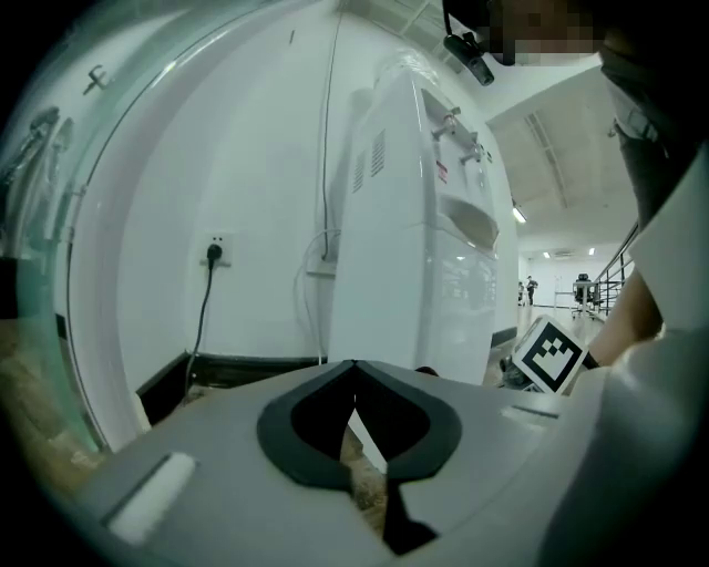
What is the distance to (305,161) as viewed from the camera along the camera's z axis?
0.419 m

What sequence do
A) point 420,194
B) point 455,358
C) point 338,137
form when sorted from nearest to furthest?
point 420,194
point 455,358
point 338,137

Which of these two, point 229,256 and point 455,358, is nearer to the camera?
point 455,358

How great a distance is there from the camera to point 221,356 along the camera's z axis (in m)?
0.346

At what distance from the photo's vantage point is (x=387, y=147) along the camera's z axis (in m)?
0.277

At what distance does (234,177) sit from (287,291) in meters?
0.349

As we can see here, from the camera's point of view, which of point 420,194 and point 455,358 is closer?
point 420,194

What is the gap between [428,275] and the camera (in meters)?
0.196

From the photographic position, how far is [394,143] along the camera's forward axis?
257 millimetres

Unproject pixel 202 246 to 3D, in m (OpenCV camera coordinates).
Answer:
(-0.377, -0.086, 0.330)

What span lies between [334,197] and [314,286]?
261 mm

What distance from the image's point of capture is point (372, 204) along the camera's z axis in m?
0.305

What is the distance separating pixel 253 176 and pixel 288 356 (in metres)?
0.499

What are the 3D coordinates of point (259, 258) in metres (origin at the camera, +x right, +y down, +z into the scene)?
(-0.236, -0.056, 0.390)

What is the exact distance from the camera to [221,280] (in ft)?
1.159

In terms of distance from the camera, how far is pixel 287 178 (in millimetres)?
405

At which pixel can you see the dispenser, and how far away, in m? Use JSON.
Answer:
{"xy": [417, 255], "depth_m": 0.202}

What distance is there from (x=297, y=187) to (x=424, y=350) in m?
0.481
